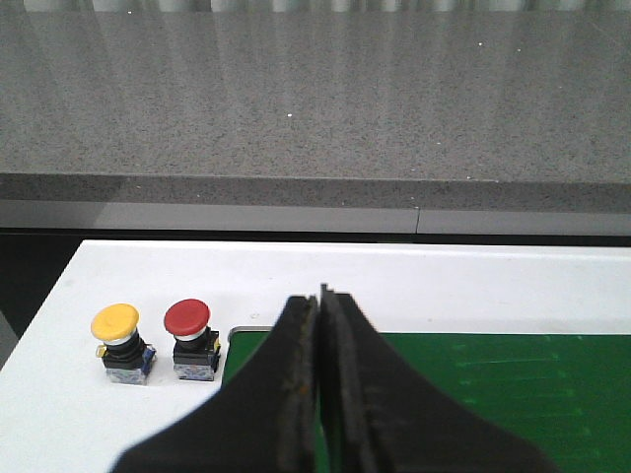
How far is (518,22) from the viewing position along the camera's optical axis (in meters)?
0.947

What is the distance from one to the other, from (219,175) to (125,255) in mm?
158

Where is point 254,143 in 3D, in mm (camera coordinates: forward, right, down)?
(598, -76, -88)

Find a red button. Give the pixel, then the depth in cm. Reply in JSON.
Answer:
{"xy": [188, 317], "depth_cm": 41.6}

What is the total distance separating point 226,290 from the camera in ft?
1.767

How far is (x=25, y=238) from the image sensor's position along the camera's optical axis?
0.622 metres

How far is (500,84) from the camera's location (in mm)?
720

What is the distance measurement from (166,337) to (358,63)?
52.9 cm

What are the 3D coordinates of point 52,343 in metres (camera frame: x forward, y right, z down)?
(0.487, -0.263, 0.129)

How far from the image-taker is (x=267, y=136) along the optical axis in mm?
610

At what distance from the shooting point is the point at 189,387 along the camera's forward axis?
44.9 centimetres

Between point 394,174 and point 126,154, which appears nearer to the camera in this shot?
point 394,174

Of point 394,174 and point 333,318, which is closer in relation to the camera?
point 333,318

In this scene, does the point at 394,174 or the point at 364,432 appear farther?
the point at 394,174

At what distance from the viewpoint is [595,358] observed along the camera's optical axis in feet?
1.233

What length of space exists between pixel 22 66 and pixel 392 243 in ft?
2.254

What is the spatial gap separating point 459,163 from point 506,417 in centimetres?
29.3

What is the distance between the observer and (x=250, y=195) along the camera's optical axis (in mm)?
558
